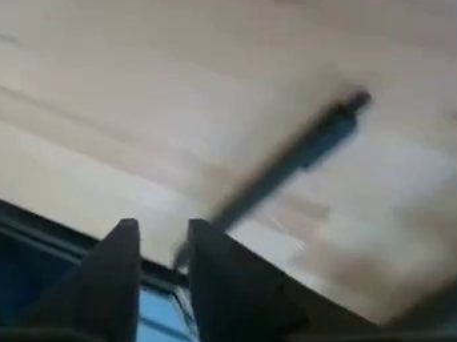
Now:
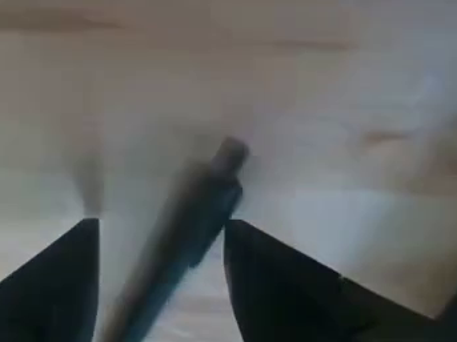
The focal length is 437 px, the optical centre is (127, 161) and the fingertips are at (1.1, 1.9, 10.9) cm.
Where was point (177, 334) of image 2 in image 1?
[273, 221]
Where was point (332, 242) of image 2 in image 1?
[408, 184]
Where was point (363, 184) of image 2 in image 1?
[443, 148]
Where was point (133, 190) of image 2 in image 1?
[285, 106]
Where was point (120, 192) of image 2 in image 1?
[276, 105]
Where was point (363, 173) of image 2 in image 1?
[446, 141]
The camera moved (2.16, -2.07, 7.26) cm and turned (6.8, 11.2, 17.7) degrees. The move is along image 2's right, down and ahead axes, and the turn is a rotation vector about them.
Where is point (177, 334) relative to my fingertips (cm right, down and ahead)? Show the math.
Same point in image 1: (273, 221)
Lens distortion: small
Without the rotation = (273, 221) rotated by (-6.8, -11.2, -17.7) degrees = (204, 237)
Disparity in y = 237 − 334 = -97 px
Pixels from centre = 237 − 161 = 76 px
Depth = (focal length × move down − pixels from centre × move ahead) ÷ disparity = (437 × (-2.07) − 76 × 7.26) ÷ (-97) = (-904.59 − 551.76) ÷ (-97) = -1456.35 ÷ (-97) = 15.0 cm
Right of the camera = (x − centre x) × depth ÷ focal length = (177 − 127) × 15.0 ÷ 437 = 1.7 cm
Down from the camera = (y − centre y) × depth ÷ focal length = (334 − 161) × 15.0 ÷ 437 = 5.9 cm
From the fingertips = (right, down, depth) − fingertips = (1.7, 5.9, 15.0) − (1.1, 1.9, 10.9) = (0.6, 4.0, 4.1) cm
Between the fingers? no
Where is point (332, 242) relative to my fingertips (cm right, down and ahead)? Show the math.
Same point in image 1: (408, 184)
Lens distortion: small
Without the rotation = (408, 184) rotated by (-6.8, -11.2, -17.7) degrees = (303, 165)
Disparity in y = 165 − 242 = -77 px
Pixels from centre = 165 − 161 = 4 px
Depth = (focal length × move down − pixels from centre × move ahead) ÷ disparity = (437 × (-2.07) − 4 × 7.26) ÷ (-77) = (-904.59 − 29.04) ÷ (-77) = -933.63 ÷ (-77) = 12.1 cm
Right of the camera = (x − centre x) × depth ÷ focal length = (332 − 127) × 12.1 ÷ 437 = 5.7 cm
Down from the camera = (y − centre y) × depth ÷ focal length = (242 − 161) × 12.1 ÷ 437 = 2.2 cm
From the fingertips = (right, down, depth) − fingertips = (5.7, 2.2, 12.1) − (1.1, 1.9, 10.9) = (4.6, 0.3, 1.2) cm
Between the fingers? maybe
